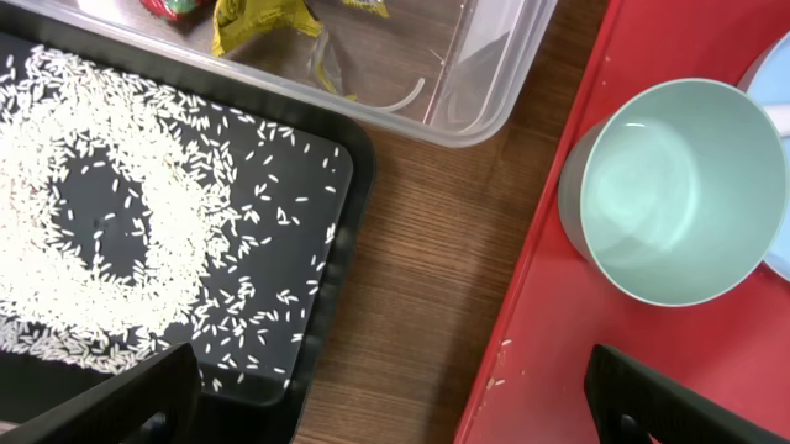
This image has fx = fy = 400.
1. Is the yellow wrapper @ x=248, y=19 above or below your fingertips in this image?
In the image, the yellow wrapper @ x=248, y=19 is above the fingertips.
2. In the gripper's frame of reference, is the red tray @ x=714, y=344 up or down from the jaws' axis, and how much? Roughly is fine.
In the gripper's own frame, the vertical correction needed to align with the red tray @ x=714, y=344 is 0.12 metres down.
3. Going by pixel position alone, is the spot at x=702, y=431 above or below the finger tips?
The spot at x=702, y=431 appears below the finger tips in the image.
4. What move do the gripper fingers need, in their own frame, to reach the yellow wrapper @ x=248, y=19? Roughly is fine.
0.07 metres to the left, 0.08 metres up and 0.13 metres forward, relative to the hand.
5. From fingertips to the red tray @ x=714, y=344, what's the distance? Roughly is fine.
Roughly 0.29 metres.
